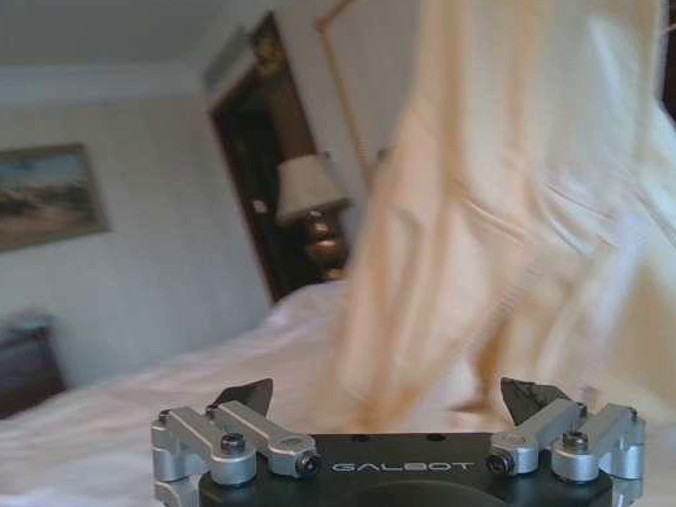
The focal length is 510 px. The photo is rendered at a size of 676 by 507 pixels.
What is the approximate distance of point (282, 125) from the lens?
335.4 cm

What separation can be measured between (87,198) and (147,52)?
1.115m

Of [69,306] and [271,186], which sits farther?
[271,186]

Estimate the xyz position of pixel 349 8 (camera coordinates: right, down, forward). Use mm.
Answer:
(60, -1258, 2664)

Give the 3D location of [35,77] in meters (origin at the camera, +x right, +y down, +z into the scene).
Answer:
(-1.965, -1.146, 3.440)

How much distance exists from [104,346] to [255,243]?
130.9cm

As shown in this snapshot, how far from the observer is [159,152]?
3.846m

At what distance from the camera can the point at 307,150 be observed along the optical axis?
3233 mm

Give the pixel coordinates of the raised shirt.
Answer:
(527, 186)

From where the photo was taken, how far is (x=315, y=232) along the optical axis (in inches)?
115.26

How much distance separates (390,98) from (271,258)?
1816mm

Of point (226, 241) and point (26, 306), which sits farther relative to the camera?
point (226, 241)

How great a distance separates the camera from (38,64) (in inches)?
133.43

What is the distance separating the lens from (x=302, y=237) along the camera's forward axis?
4.118 m

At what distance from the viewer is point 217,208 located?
4031 mm

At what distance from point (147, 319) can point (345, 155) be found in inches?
70.93

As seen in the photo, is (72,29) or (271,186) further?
(271,186)

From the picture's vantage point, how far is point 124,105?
148.20 inches
